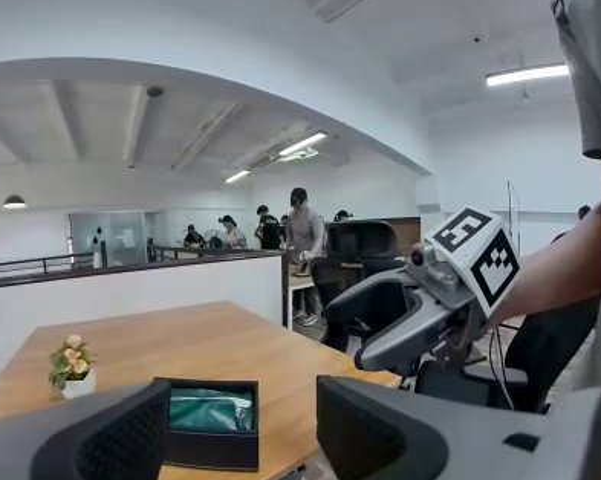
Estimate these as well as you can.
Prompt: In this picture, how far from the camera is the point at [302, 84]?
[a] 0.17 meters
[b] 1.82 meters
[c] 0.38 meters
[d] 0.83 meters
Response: b

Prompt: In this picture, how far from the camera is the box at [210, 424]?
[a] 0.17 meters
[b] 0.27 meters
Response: b

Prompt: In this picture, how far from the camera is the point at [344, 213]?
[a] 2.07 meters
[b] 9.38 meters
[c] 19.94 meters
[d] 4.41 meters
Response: d

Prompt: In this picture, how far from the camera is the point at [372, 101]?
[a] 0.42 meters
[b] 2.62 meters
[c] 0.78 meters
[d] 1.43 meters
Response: b

